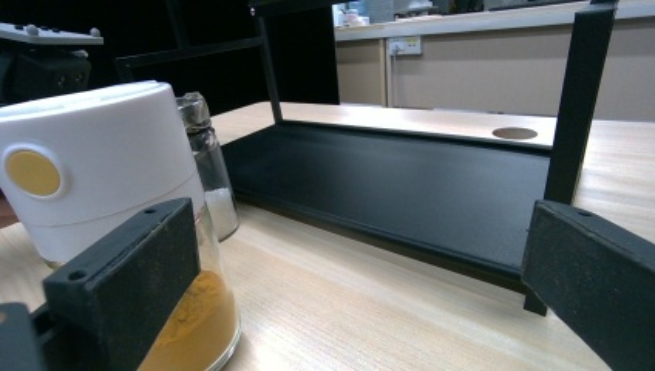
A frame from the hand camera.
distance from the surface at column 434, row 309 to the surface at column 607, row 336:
12.5 cm
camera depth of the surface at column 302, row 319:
18.8 cm
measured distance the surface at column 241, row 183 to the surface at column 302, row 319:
18.5 cm
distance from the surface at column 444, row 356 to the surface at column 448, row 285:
4.9 cm
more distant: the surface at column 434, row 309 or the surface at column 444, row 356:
the surface at column 434, row 309
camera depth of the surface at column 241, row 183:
34.0 cm
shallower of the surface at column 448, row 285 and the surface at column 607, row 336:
the surface at column 607, row 336
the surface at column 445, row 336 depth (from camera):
16.8 cm
